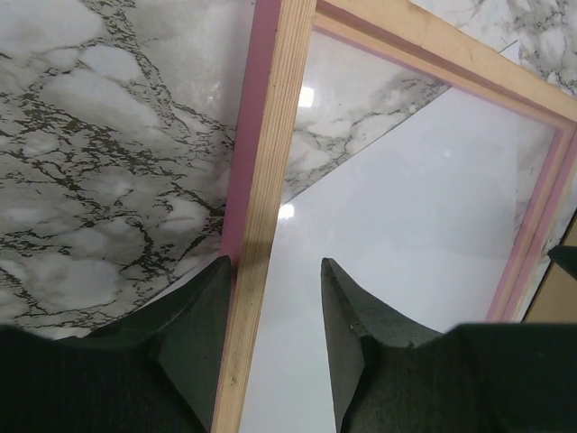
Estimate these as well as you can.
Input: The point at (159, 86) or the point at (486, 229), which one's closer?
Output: The point at (159, 86), by the look of it.
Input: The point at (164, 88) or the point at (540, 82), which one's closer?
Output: The point at (164, 88), by the look of it.
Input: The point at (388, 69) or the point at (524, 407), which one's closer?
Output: The point at (524, 407), by the look of it.
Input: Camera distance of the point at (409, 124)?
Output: Somewhere near 207 millimeters.
